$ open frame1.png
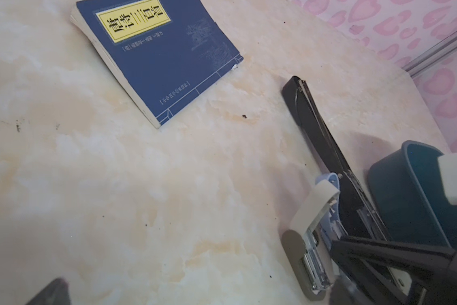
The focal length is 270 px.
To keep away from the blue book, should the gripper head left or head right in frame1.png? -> right
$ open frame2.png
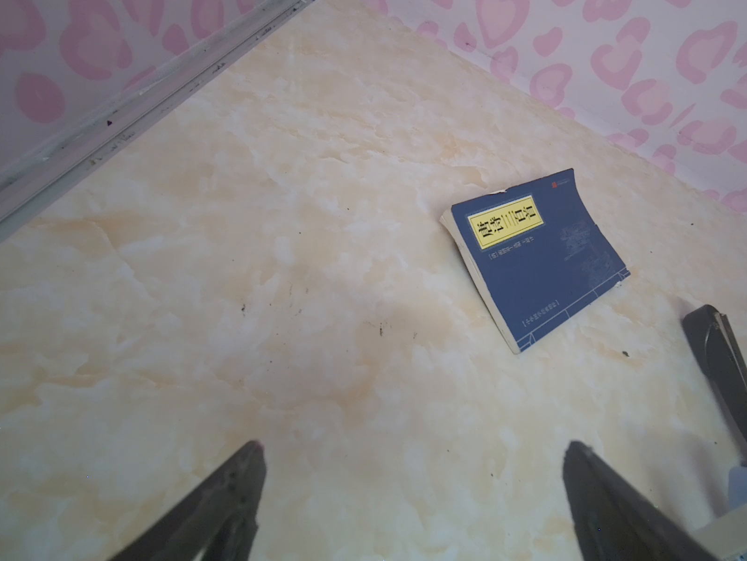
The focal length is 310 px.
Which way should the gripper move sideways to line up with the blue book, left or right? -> right
